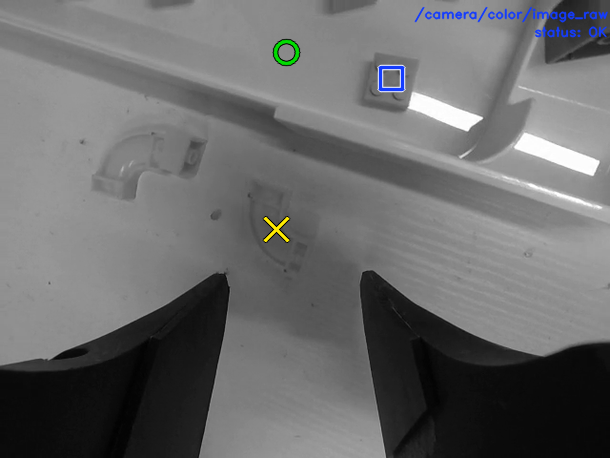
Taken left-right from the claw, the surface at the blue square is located 0.035 metres to the right.
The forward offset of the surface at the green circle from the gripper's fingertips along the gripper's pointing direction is 0.065 metres.
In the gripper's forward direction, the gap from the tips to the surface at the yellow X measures 0.020 metres.
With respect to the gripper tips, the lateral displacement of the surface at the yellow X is 0.007 metres to the left.
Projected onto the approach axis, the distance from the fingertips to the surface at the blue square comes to 0.044 metres.
